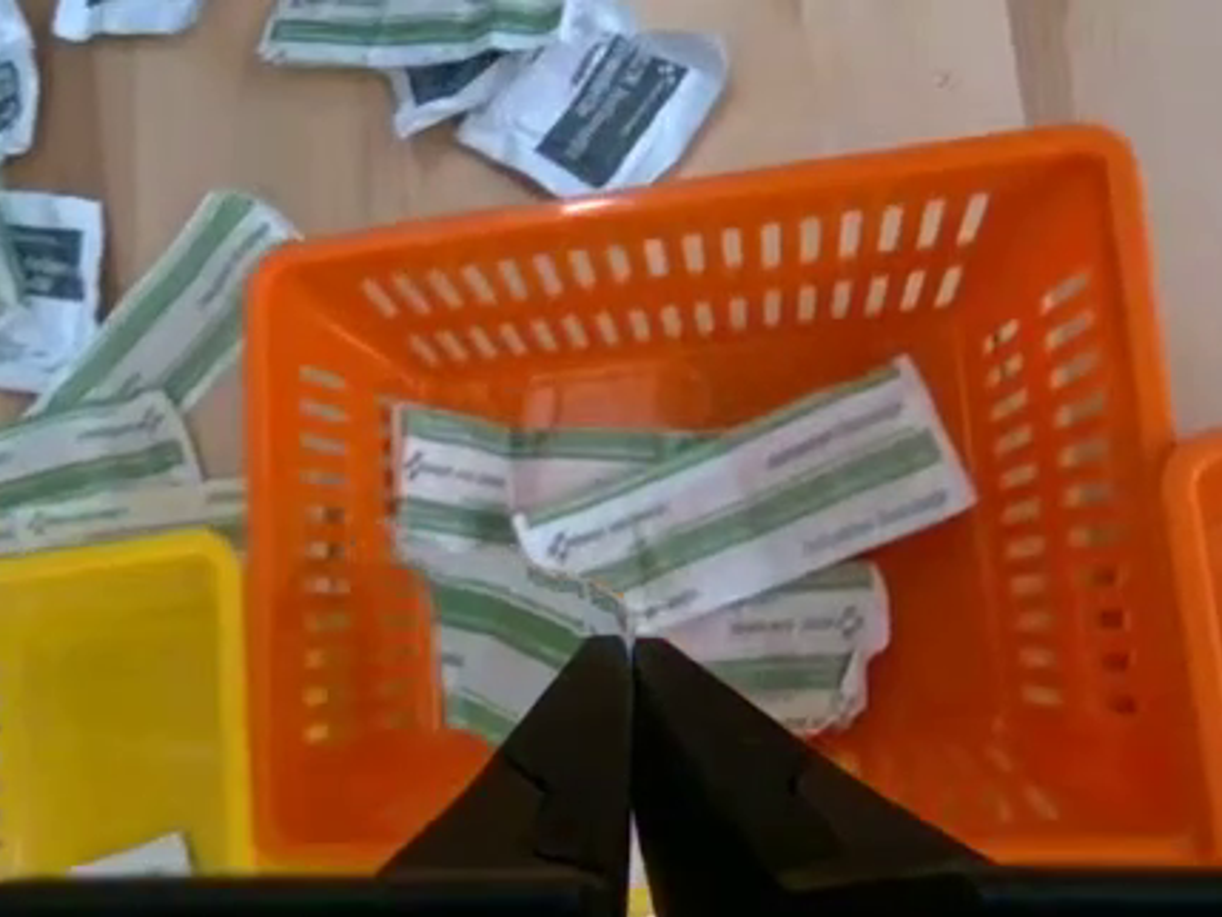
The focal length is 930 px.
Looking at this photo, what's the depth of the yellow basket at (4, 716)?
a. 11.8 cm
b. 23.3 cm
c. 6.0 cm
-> b. 23.3 cm
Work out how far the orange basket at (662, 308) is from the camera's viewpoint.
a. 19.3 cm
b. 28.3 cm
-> a. 19.3 cm
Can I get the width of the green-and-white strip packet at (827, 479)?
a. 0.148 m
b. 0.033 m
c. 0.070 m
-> b. 0.033 m
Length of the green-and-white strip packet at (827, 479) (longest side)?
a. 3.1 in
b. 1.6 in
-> a. 3.1 in
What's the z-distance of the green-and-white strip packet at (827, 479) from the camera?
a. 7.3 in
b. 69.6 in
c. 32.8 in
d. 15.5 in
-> a. 7.3 in
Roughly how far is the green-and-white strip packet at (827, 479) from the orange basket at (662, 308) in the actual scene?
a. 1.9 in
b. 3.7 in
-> a. 1.9 in
